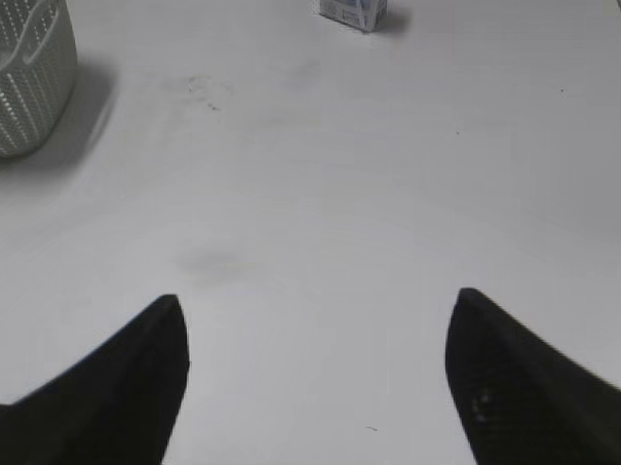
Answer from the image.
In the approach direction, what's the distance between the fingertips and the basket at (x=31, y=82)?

28.3 cm

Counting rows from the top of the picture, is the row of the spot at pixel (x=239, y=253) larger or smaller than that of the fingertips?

smaller

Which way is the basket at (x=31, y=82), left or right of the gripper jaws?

left

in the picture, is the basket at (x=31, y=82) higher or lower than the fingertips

higher

